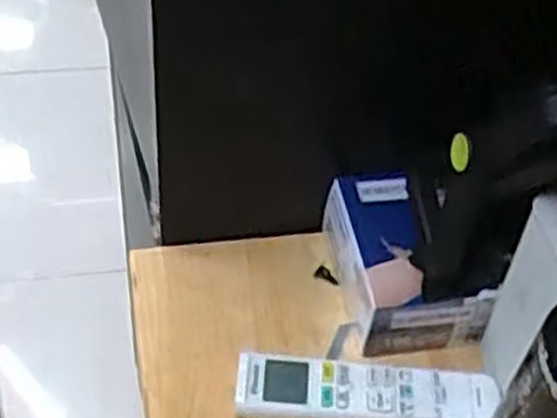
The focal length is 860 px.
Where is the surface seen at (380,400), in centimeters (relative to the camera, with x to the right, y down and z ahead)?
(6.8, 12.7, 56.5)

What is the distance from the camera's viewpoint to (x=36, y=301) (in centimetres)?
164.5

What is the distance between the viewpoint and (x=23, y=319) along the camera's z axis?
64.68 inches

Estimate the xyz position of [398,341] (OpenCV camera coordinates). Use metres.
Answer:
(0.086, 0.095, 0.609)

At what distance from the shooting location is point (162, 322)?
0.619 metres

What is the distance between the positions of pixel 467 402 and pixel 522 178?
0.154m

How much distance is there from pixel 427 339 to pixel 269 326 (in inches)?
4.50

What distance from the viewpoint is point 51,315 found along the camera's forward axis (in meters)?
1.641

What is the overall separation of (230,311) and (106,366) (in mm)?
1042

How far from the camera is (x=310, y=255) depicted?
26.17 inches

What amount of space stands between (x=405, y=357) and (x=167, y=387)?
0.172 m

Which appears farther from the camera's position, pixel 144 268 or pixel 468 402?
pixel 144 268

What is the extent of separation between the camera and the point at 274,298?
637mm

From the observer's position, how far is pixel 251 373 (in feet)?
1.881

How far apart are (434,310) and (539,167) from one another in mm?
126

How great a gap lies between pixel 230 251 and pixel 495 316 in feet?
0.674

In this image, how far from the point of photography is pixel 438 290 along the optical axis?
58.9cm

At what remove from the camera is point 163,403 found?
1.914ft

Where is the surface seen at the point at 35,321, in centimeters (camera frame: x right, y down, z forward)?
(-46.6, 21.5, 164.4)
